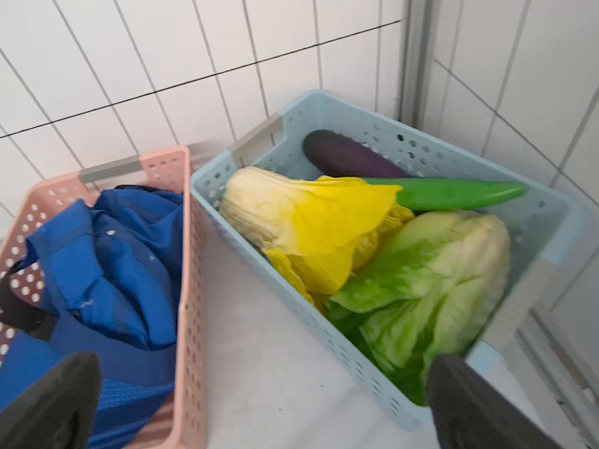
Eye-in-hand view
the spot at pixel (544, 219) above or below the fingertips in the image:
above
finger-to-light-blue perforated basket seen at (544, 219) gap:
31.0 centimeters
